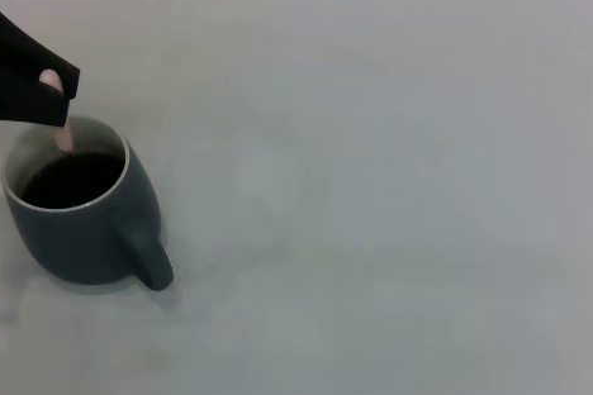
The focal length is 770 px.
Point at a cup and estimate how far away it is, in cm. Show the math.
Location: (79, 228)
Endpoints: (19, 233), (153, 192)
Size in pixels = sqrt((153 - 19)^2 + (233 - 192)^2) = 140 px
Physical size: about 9.3 cm
Depth = focal length * physical size / size in pixels = 770 * 9.3 / 140 = 51.2 cm
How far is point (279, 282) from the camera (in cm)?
54.9
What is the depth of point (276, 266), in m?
0.556
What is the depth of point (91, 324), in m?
0.530
